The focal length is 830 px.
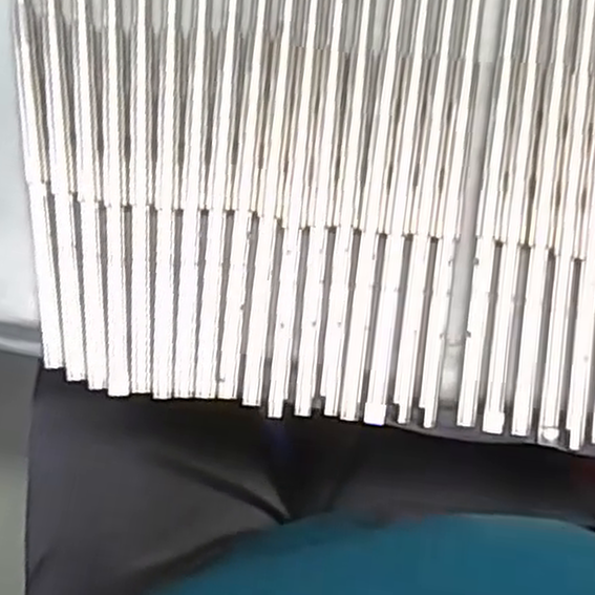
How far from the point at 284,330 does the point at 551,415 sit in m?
0.106

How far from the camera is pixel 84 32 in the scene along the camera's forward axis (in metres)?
0.331

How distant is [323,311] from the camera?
1.059 ft

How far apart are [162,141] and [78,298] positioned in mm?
70

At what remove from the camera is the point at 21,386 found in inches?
19.89

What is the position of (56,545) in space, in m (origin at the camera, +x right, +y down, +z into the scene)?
(-0.138, 0.142, 0.476)

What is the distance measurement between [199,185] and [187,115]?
2.9 centimetres

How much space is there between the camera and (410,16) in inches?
13.26

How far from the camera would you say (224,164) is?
1.071 ft

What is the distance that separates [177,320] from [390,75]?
129mm

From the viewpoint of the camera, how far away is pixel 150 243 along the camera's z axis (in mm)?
323

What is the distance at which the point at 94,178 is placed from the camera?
0.324 m

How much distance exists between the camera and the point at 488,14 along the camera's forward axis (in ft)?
1.111

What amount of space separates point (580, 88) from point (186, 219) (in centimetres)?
16.6

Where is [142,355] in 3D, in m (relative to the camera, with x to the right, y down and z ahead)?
(-0.060, 0.022, 0.318)

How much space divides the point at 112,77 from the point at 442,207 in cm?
14.1

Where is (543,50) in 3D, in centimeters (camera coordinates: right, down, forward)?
(9.9, -9.9, 33.7)

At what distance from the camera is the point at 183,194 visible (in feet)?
1.065
